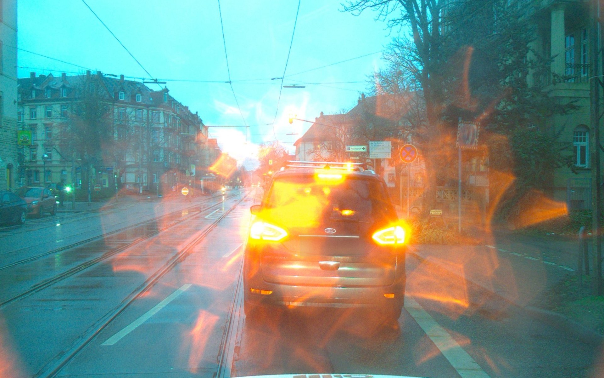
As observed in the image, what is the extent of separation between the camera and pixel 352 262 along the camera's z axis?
5.15 metres

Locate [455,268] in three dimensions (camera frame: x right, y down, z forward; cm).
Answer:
(300, 160, 1030)

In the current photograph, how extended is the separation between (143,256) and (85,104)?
163 ft

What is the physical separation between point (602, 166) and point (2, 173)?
37319 mm

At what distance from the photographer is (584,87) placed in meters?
21.9

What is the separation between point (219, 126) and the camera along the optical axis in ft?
154

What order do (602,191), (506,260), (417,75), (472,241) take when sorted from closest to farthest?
(602,191), (506,260), (472,241), (417,75)

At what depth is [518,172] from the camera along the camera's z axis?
53.8 feet

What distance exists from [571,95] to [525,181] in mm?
8021

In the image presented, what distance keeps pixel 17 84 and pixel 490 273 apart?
123ft

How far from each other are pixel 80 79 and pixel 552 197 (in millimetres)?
49017

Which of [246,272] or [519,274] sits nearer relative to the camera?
[246,272]

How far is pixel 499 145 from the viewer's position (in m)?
16.8

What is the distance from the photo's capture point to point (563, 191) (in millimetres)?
21712

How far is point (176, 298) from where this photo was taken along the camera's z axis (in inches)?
277

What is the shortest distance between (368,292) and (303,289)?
66 centimetres

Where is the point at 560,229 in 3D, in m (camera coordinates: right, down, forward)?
(8.15, 1.32, 16.32)

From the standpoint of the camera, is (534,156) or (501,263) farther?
(534,156)

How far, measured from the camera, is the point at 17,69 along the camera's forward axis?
3688cm

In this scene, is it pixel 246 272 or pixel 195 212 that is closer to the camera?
pixel 246 272

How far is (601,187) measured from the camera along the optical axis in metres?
6.63

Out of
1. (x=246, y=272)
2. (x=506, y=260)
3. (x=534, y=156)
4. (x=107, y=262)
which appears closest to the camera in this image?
(x=246, y=272)

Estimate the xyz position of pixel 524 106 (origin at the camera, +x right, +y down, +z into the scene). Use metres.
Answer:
(8.53, -2.97, 19.94)
